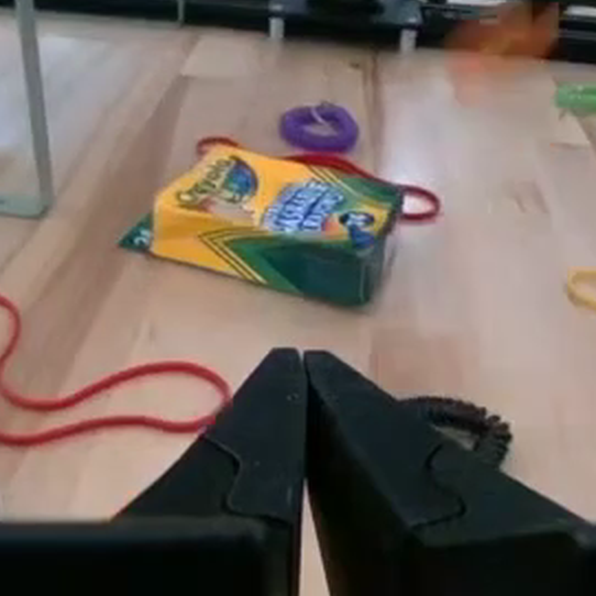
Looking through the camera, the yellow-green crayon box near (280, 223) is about 30.7 cm away.
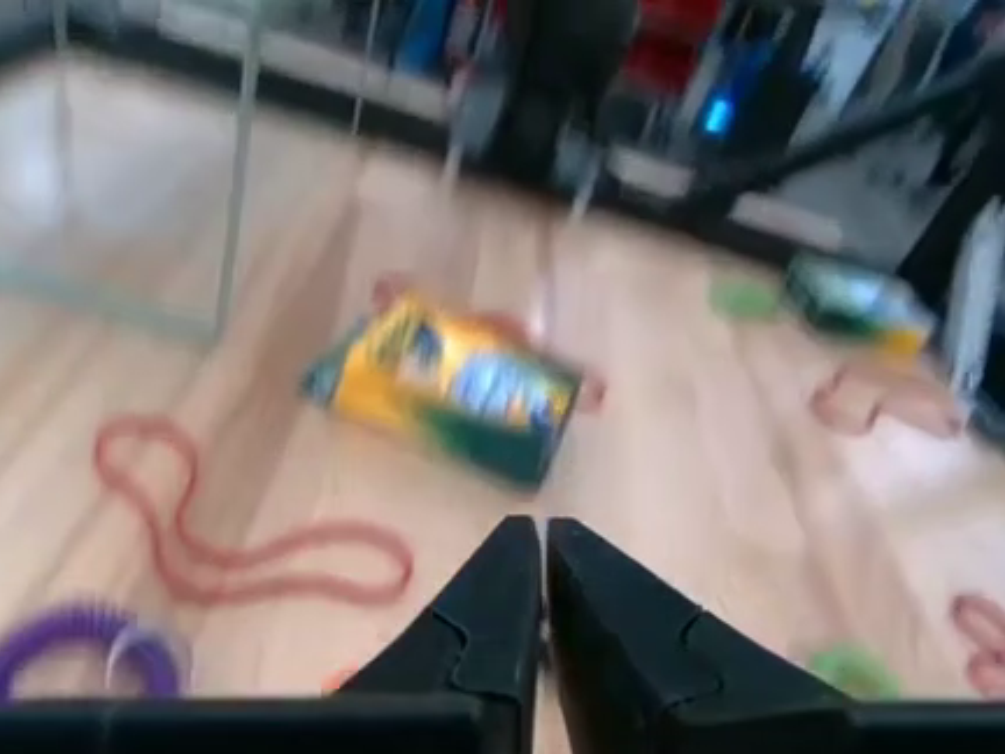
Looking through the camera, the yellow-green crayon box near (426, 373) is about 33.5 cm away.
